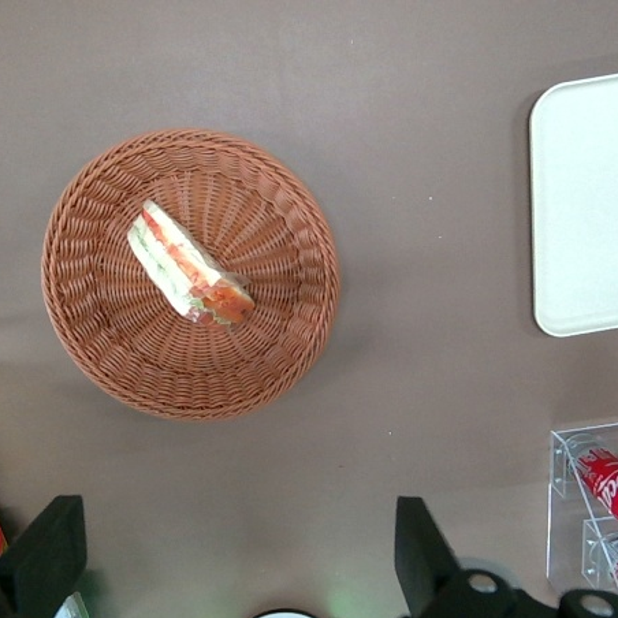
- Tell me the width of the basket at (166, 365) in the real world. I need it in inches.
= 11.4
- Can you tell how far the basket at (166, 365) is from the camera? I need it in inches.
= 23.3
